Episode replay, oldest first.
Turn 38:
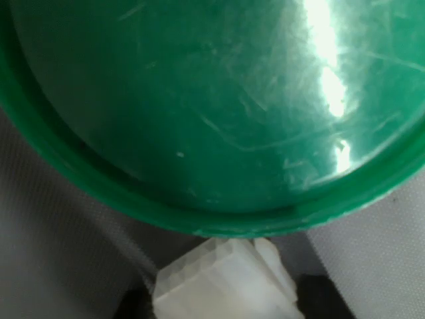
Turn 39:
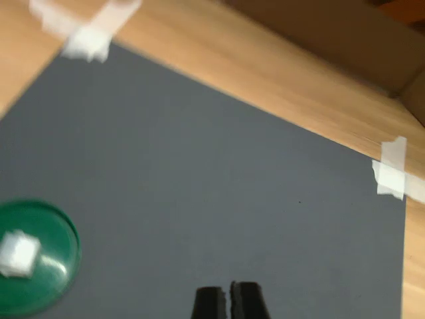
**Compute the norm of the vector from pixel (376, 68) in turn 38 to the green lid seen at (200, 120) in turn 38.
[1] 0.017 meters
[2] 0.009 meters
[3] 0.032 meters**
[3] 0.032 meters

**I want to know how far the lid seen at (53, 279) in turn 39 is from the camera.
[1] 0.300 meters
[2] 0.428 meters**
[1] 0.300 meters

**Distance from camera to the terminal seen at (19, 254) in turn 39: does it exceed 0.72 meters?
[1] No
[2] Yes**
[1] No

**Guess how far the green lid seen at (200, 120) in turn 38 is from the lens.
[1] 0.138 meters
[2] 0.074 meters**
[2] 0.074 meters

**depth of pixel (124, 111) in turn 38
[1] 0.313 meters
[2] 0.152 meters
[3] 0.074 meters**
[3] 0.074 meters

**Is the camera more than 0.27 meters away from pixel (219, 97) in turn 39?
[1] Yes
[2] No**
[1] Yes

